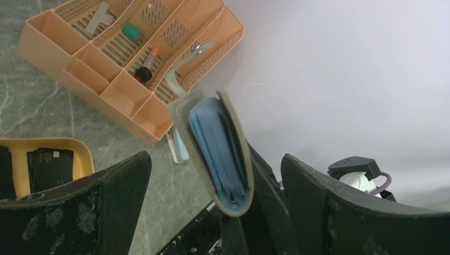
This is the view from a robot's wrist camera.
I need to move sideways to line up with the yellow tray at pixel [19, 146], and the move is 0.33 m to the left.
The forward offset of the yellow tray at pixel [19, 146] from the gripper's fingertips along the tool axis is 0.13 m.
